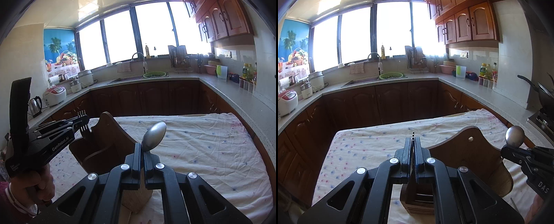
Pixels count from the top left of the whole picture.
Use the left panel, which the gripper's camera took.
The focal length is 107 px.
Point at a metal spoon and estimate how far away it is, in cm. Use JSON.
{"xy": [154, 136], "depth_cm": 10.4}
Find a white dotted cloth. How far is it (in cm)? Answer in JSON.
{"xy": [198, 146], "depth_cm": 28.3}
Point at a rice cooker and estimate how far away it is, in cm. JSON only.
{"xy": [55, 94], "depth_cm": 88.4}
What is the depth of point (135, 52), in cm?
164.2
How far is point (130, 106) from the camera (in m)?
1.361
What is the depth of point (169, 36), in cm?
135.9
